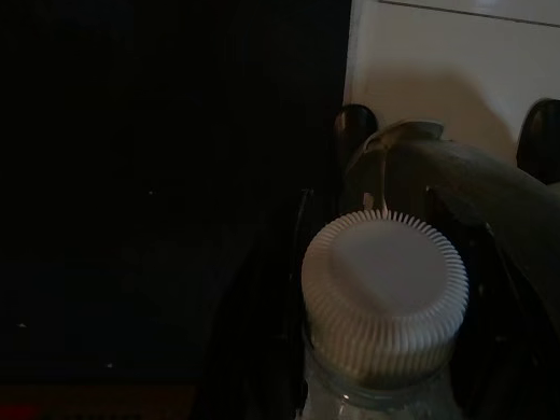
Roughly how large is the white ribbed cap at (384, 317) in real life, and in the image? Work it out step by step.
Real size ≈ 2.9 cm
Edges: (384, 212), (384, 387)
Apparent size = 387 − 212 = 175 px
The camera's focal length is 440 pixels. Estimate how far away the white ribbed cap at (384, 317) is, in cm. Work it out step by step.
Depth = focal length × real size / apparent size = 440 × 2.9 / 175 = 7.3 cm
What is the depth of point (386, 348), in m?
0.065
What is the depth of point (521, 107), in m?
0.581
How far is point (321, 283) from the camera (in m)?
0.071
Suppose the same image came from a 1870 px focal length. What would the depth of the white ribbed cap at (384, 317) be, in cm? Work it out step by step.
Depth = focal length × real size / apparent size = 1870 × 2.9 / 175 = 31.0 cm
